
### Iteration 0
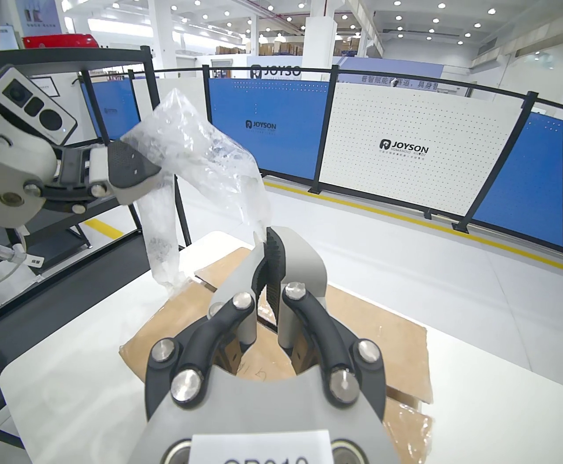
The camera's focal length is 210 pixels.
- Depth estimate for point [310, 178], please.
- approximately 2.39 m
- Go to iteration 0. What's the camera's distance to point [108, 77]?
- approximately 2.76 m
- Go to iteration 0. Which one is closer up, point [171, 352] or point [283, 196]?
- point [171, 352]

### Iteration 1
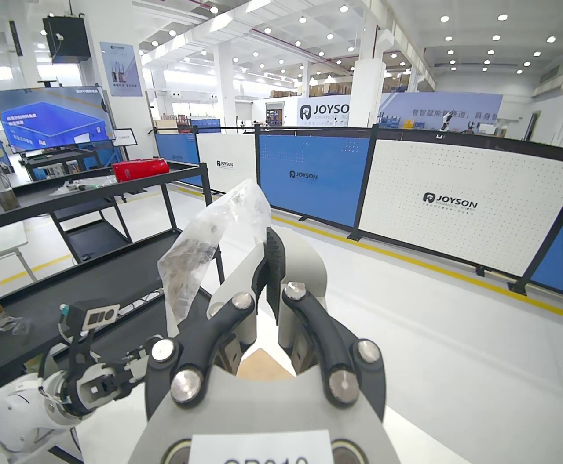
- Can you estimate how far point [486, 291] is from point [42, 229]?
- approximately 4.93 m
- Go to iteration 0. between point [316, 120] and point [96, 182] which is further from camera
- point [316, 120]

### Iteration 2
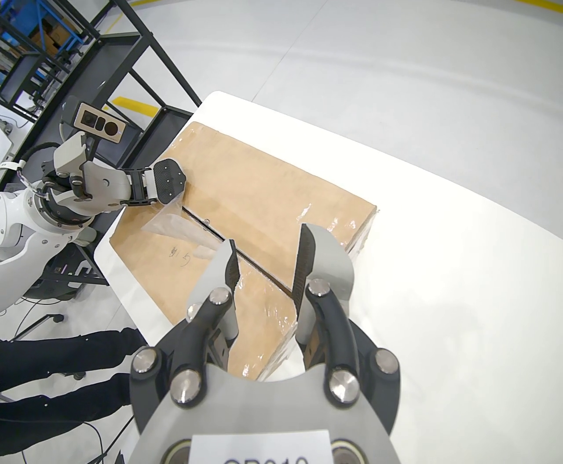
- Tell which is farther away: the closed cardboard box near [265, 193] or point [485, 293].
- point [485, 293]
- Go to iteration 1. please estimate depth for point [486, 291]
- approximately 1.61 m
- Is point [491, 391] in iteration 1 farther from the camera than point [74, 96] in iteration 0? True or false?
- false

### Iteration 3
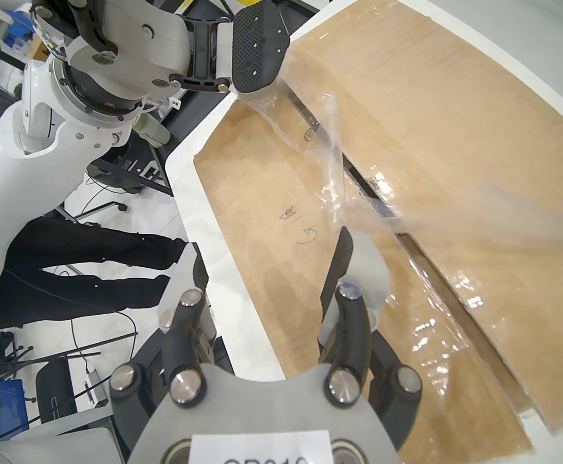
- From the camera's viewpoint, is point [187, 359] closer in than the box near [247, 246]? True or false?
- true
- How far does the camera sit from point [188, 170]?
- approximately 0.49 m
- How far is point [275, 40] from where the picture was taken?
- approximately 0.13 m

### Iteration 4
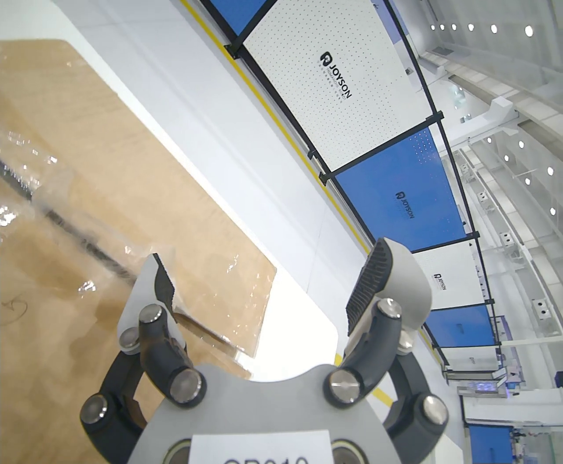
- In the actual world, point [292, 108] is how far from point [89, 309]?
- approximately 2.25 m

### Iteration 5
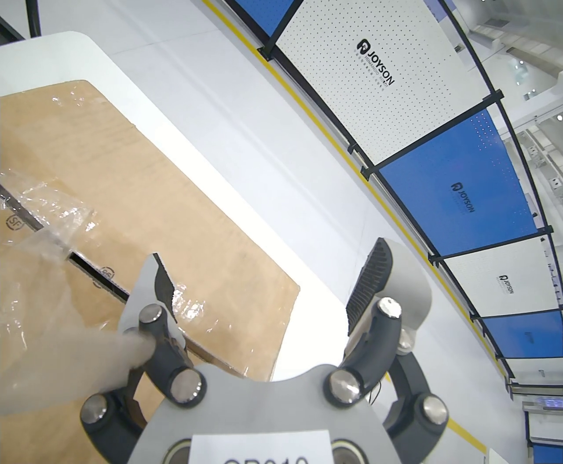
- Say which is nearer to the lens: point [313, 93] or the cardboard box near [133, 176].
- the cardboard box near [133, 176]
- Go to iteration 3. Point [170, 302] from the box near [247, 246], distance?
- approximately 0.10 m
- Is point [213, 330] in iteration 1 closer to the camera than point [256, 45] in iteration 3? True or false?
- true
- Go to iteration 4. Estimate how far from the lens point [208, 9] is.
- approximately 1.59 m
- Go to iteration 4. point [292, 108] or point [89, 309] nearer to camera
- point [89, 309]
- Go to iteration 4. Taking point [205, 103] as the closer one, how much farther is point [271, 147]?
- approximately 0.39 m
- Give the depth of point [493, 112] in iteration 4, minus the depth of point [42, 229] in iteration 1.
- 1.12 m
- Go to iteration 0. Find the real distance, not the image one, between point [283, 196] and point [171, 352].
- approximately 2.16 m
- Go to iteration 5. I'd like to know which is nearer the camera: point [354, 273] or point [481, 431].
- point [354, 273]
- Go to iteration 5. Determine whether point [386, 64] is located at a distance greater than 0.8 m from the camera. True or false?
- true
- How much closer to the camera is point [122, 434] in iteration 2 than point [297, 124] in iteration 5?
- 0.67 m
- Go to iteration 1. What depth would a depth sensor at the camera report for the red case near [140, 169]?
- approximately 0.61 m
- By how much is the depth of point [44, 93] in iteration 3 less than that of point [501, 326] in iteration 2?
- 0.10 m
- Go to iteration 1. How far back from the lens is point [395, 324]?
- approximately 1.39 m
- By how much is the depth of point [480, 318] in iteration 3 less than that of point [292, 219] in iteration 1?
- 2.67 m
